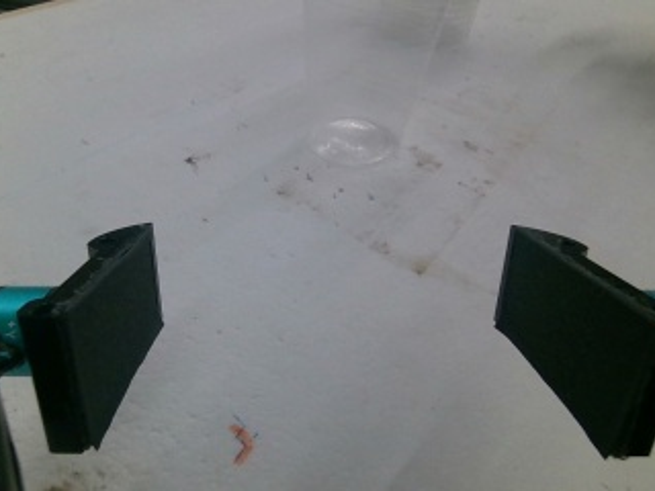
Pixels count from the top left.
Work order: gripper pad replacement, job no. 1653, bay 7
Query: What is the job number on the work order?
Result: Job no. 1653
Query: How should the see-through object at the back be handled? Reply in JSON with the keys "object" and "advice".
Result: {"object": "clear, see-through object", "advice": "Approach slowly, as its edges are hard to see, and close the pads gently on its sides in case it is fragile."}
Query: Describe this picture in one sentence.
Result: Two black gripper pads are spread apart over a scuffed, pale surface with a small orange mark on it and what looks like a clear, see-through object standing further back.
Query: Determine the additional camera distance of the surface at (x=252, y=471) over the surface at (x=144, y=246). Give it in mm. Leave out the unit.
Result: 25
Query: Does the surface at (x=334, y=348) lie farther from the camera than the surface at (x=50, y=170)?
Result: no
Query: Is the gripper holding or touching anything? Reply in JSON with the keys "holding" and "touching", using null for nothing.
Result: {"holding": null, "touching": null}
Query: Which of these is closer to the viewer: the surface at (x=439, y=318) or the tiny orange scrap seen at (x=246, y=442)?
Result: tiny orange scrap seen at (x=246, y=442)
